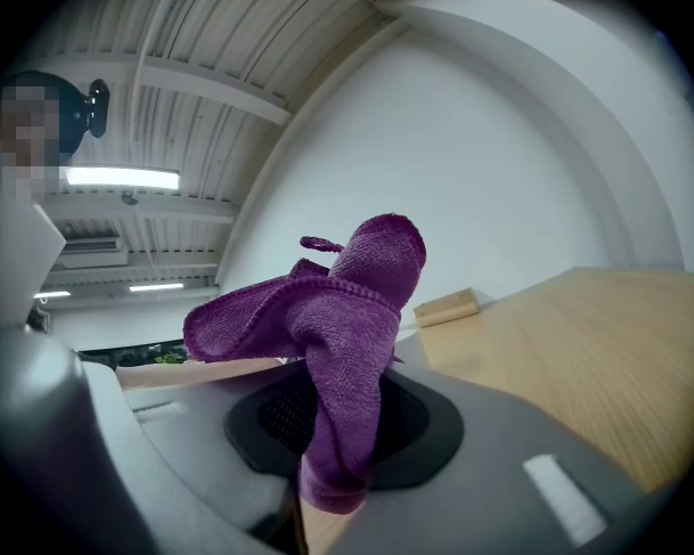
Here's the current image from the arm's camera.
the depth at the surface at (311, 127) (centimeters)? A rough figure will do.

Depth: 123 cm.

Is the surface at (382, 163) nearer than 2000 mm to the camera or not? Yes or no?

Yes

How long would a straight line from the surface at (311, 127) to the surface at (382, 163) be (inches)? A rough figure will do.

Approximately 37 in.

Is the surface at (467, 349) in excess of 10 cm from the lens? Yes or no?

Yes

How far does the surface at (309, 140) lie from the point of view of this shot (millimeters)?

I'd say 1263 mm.

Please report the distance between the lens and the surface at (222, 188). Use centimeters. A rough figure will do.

I'd estimate 204 cm.

